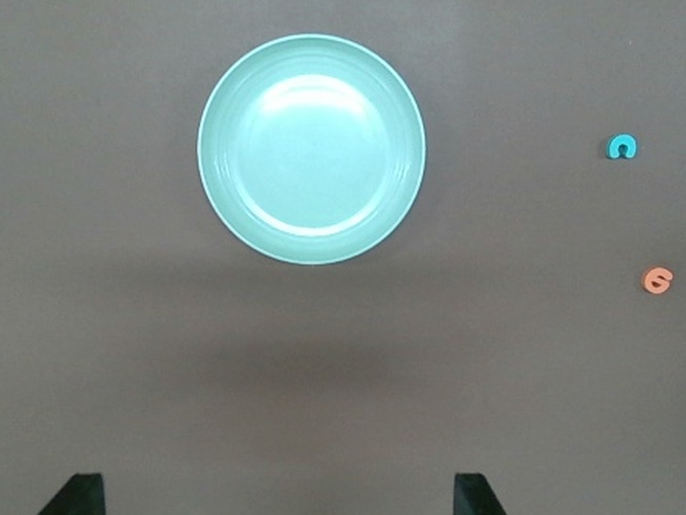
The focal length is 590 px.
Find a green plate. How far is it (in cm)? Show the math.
Location: (310, 133)
Opposite edges: (310, 34), (310, 263)
Apparent span = 263 − 34 = 229 px
Actual span ≈ 19.7 cm
Depth = focal length × actual span ÷ apparent span = 590 × 19.7 ÷ 229 = 50.8 cm
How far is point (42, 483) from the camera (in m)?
0.603
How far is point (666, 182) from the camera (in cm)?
55.0
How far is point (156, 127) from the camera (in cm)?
53.3
